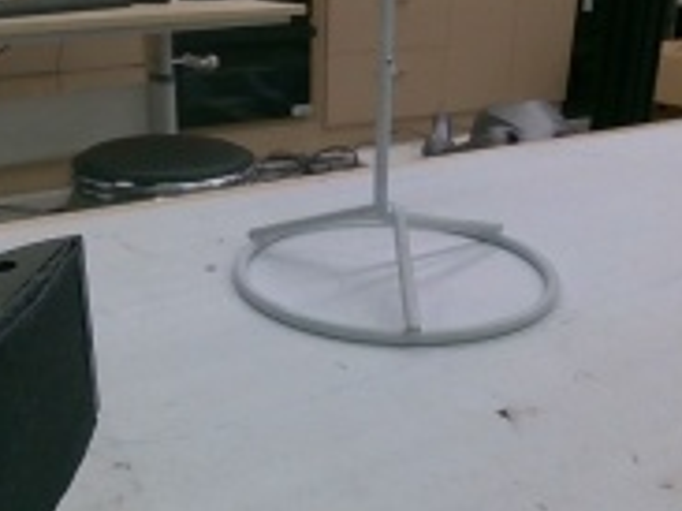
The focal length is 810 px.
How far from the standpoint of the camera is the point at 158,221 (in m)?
0.412

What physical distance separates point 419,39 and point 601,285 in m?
3.079

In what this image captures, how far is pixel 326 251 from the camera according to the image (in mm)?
381

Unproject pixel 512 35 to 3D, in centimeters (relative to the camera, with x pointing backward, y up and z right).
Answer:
(-358.9, 97.5, 75.7)

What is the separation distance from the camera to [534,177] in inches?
20.08

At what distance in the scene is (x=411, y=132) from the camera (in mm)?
3429

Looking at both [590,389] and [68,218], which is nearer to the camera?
[590,389]

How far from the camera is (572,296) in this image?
339 mm

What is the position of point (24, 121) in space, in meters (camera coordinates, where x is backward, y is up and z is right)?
(-1.826, 0.307, -0.724)

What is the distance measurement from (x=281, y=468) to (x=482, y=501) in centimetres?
5.5

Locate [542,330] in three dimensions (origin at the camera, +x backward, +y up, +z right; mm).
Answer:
(-309, -28, 76)

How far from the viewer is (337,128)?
10.365ft

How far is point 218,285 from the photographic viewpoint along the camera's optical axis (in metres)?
0.340

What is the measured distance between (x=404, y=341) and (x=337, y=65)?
2.869 m

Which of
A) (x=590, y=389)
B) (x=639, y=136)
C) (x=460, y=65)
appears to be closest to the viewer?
(x=590, y=389)

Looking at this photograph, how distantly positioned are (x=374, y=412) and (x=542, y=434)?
0.166 ft

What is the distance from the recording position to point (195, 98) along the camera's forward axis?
2852mm

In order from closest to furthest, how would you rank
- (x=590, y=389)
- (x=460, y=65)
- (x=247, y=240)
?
(x=590, y=389) → (x=247, y=240) → (x=460, y=65)

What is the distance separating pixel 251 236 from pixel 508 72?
3.459 metres

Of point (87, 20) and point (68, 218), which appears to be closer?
point (68, 218)

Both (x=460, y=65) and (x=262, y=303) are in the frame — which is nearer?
(x=262, y=303)

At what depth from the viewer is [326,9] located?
116.13 inches

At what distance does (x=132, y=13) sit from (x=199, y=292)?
132.6 cm
